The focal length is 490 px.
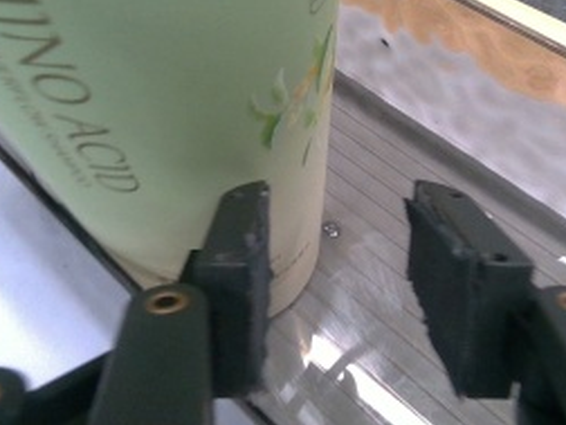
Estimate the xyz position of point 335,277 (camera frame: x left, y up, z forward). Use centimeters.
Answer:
(-2.2, -2.7, 20.3)

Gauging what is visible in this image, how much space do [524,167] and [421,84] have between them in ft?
0.192

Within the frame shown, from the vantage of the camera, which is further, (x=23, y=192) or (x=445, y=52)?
(x=23, y=192)

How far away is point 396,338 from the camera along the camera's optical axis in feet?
0.626

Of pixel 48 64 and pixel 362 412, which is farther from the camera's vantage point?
pixel 362 412

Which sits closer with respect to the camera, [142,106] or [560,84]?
[142,106]

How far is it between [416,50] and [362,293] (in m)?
0.107

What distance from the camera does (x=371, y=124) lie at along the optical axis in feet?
0.782

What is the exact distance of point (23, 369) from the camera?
0.633 feet

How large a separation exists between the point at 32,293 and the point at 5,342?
2.1 centimetres

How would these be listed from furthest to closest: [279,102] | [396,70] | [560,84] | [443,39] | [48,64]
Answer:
[396,70], [443,39], [560,84], [279,102], [48,64]

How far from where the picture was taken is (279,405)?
0.595ft

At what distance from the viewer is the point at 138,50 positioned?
67mm

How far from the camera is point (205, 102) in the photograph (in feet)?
0.263

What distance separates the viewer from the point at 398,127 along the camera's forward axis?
237 millimetres

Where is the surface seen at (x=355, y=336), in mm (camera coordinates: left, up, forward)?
(-29, -48, 192)

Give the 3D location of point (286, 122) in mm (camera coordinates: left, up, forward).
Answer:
(-1, 15, 82)

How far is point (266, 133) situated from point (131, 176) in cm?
2.8

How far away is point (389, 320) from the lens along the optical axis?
19.4cm

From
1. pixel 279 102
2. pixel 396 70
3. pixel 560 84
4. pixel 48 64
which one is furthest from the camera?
pixel 396 70

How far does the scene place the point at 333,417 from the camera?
17.9cm

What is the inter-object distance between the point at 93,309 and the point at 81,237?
0.033 meters
